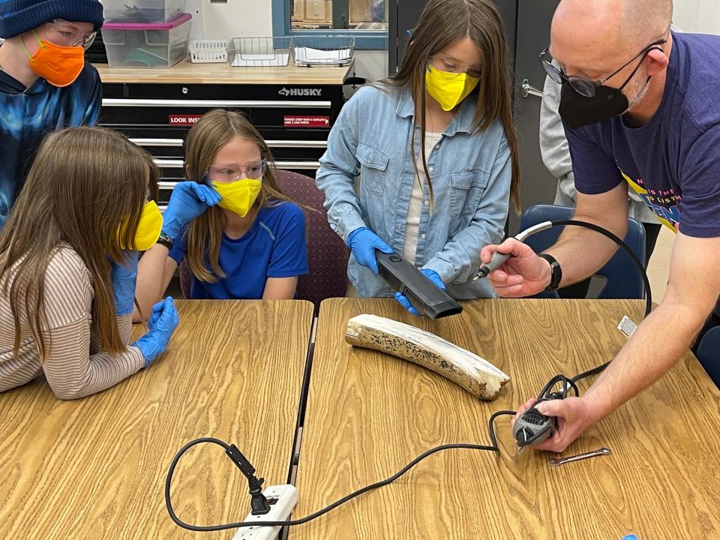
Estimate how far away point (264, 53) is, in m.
3.727
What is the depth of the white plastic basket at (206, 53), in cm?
362.3
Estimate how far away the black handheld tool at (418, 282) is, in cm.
153.4
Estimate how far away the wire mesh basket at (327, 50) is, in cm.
360.2
